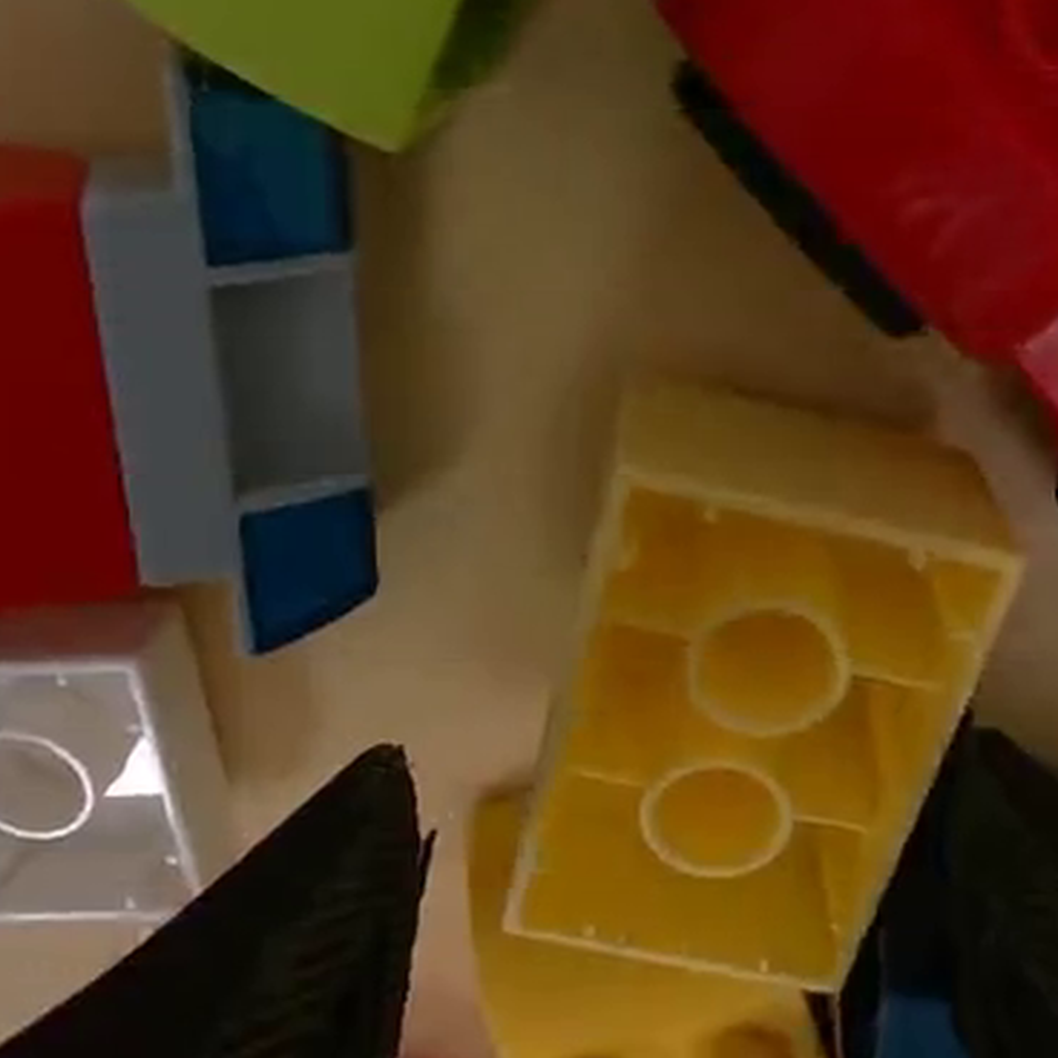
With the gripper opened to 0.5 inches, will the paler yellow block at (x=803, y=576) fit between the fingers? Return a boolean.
false
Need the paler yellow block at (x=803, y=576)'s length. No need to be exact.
approximately 2 inches
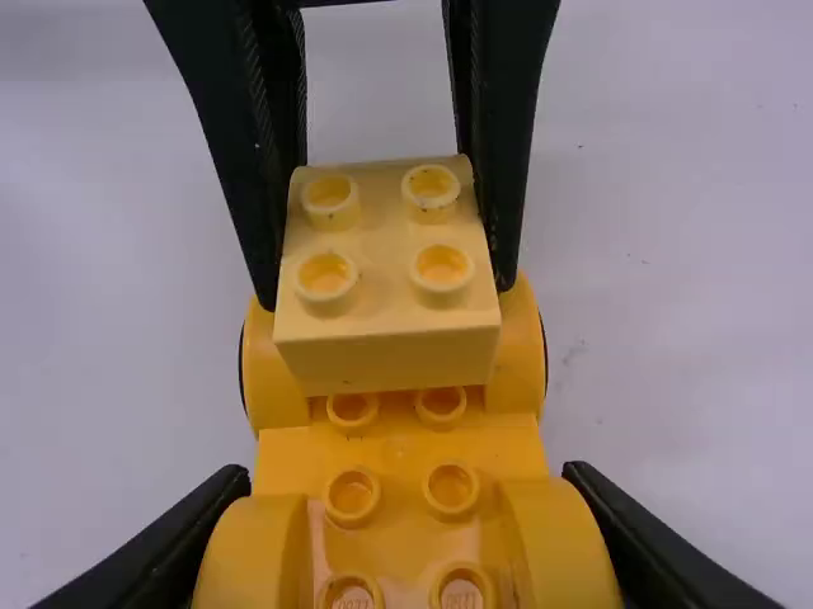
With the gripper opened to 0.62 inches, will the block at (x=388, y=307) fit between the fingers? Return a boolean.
false
